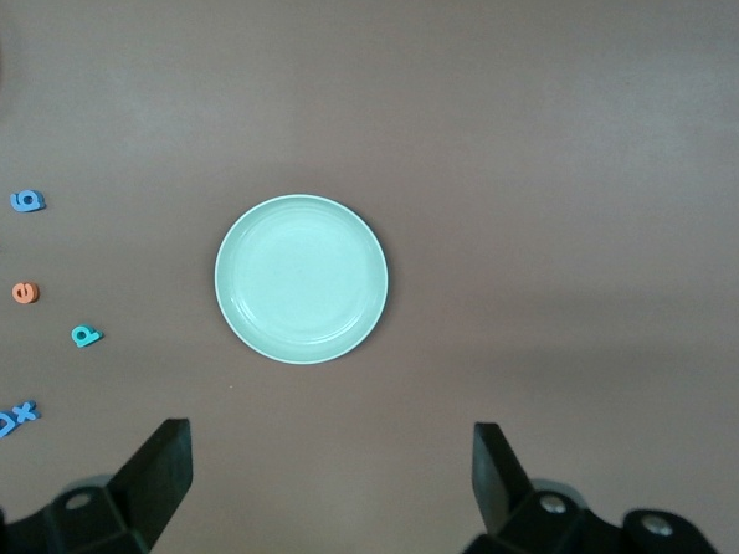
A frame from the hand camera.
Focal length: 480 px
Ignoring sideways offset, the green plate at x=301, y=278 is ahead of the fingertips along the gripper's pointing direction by 410 mm.
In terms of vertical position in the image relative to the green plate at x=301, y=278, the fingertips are further down.
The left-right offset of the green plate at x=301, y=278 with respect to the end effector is 65 mm left.
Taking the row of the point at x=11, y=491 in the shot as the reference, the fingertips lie above it.
